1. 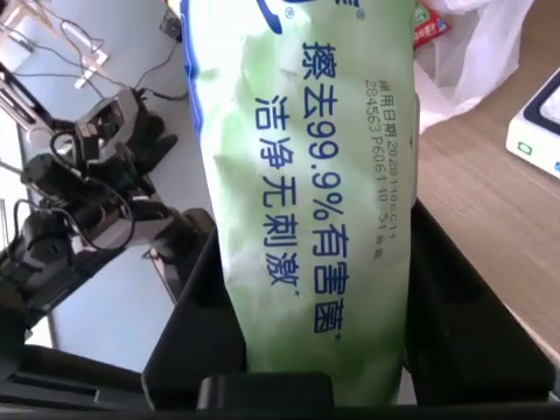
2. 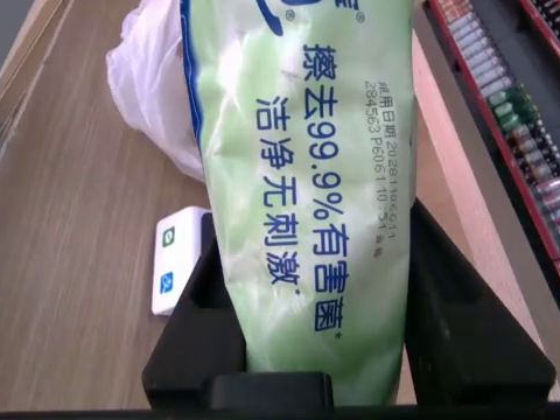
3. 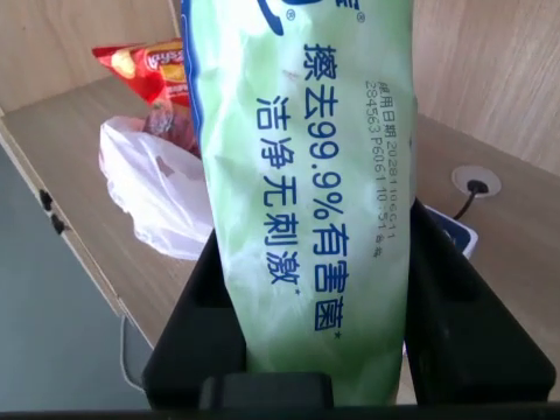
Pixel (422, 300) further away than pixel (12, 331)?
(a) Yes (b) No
(b) No
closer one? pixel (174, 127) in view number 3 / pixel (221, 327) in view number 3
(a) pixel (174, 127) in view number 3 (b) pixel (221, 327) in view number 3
(b) pixel (221, 327) in view number 3
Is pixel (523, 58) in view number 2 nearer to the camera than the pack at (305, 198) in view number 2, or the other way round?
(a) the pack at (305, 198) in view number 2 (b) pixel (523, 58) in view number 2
(a) the pack at (305, 198) in view number 2
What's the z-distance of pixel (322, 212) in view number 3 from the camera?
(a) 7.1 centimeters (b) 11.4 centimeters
(a) 7.1 centimeters
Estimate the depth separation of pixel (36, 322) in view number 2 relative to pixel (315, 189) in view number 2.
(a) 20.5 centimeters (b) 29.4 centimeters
(a) 20.5 centimeters
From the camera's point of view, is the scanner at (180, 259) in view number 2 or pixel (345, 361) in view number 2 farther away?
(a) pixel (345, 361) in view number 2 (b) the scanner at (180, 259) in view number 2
(b) the scanner at (180, 259) in view number 2
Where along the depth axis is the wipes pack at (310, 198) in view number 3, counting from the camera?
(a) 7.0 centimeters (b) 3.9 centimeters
(a) 7.0 centimeters
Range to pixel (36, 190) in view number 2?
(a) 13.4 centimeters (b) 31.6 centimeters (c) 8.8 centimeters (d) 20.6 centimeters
(b) 31.6 centimeters
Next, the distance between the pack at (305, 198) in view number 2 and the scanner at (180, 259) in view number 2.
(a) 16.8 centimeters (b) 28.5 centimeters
(b) 28.5 centimeters
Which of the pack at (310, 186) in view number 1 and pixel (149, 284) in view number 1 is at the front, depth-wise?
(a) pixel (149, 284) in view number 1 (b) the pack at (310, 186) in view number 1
(b) the pack at (310, 186) in view number 1
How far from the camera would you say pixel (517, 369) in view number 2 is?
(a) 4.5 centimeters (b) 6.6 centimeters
(b) 6.6 centimeters
